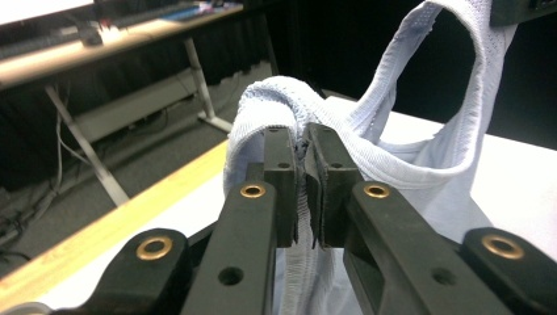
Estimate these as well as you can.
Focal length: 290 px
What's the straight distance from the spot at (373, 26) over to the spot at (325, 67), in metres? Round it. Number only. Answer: 0.31
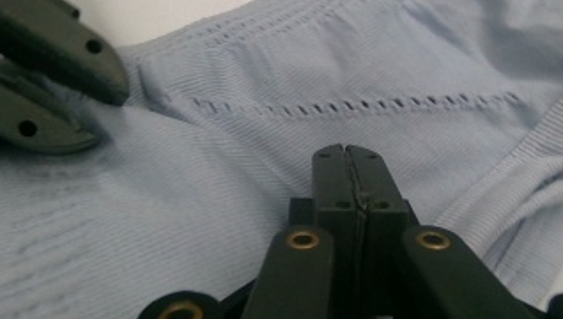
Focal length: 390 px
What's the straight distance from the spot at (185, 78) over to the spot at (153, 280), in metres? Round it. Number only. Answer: 0.06
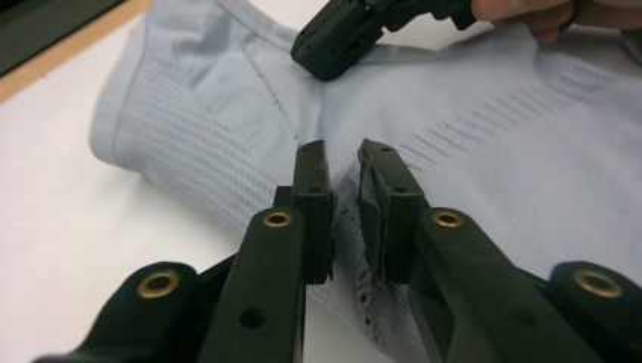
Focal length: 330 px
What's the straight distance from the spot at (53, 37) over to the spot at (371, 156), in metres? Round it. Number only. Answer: 1.73
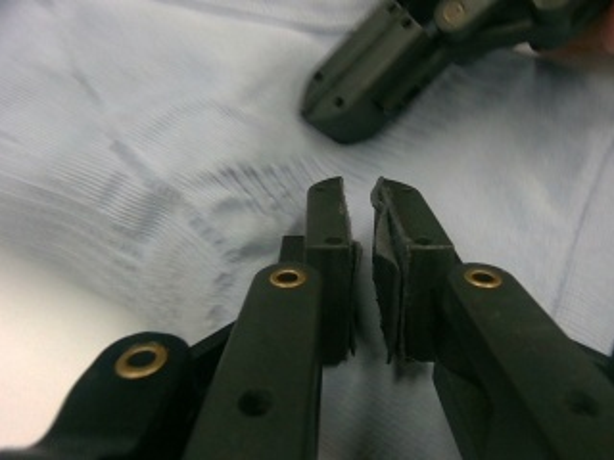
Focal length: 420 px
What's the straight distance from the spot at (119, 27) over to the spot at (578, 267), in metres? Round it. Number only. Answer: 0.17
